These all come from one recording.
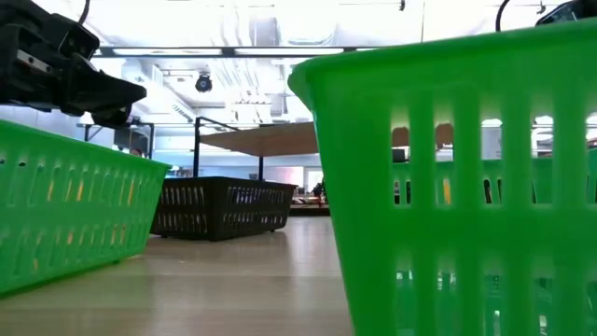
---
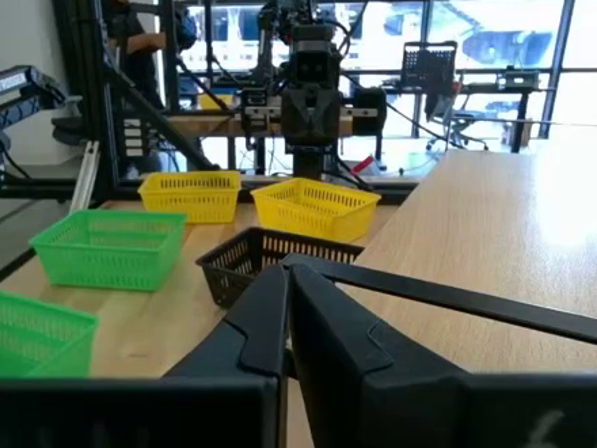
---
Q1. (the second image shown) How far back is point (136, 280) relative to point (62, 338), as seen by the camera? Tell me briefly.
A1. 0.132 m more distance.

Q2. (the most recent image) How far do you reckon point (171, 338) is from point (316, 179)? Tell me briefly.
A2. 0.420 m or so.

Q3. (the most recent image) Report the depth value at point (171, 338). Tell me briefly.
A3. It's 0.396 m away.

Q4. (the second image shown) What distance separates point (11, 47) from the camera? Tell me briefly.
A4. Roughly 2.872 m from the viewpoint.

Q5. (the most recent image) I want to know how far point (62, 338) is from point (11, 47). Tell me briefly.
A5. ~3.389 m

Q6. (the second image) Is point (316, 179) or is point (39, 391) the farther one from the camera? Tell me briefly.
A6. Point (316, 179) is the more distant one.

